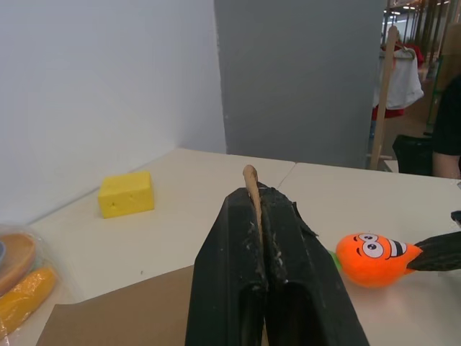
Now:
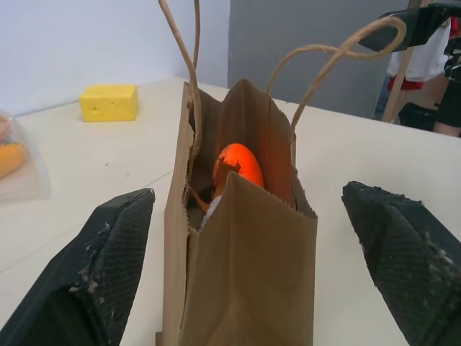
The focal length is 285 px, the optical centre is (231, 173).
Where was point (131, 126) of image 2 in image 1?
[153, 217]
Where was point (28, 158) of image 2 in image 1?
[58, 278]
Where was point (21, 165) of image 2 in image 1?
[53, 289]
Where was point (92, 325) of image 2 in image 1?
on the gripper
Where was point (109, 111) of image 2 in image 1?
[127, 204]
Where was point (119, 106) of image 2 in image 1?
[137, 197]
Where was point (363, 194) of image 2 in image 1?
on the gripper
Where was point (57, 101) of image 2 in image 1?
[69, 196]
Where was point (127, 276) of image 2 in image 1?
on the gripper
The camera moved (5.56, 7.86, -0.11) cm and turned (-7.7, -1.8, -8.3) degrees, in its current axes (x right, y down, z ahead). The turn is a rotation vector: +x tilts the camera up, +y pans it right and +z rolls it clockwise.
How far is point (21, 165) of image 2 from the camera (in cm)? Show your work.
Same point in image 1: (53, 289)
Lens distortion: too large to triangulate
Depth by eye: about 38.7 cm
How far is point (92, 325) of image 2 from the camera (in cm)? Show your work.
Same point in image 1: it moves with the camera, so can't triangulate
Depth by eye: about 6.1 cm
